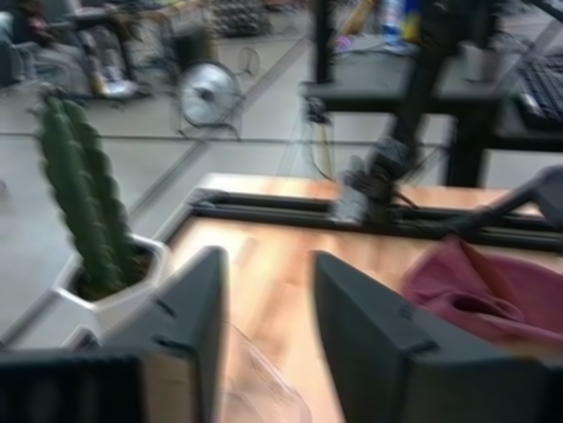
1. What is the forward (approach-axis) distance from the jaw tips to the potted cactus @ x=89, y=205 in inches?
About 13.0 inches.
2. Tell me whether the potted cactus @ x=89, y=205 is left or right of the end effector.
left
